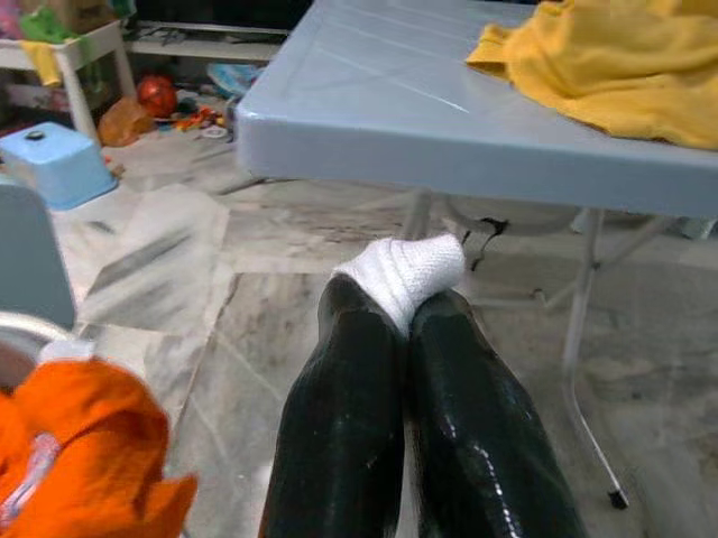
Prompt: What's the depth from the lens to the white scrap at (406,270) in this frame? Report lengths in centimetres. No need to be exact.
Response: 8 cm.

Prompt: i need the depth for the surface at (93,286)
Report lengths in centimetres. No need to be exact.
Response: 121 cm.

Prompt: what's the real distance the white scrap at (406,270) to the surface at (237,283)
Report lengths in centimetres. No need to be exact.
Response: 124 cm.

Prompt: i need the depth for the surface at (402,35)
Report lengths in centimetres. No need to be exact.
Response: 52 cm.

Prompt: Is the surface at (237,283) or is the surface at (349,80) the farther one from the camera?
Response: The surface at (237,283).

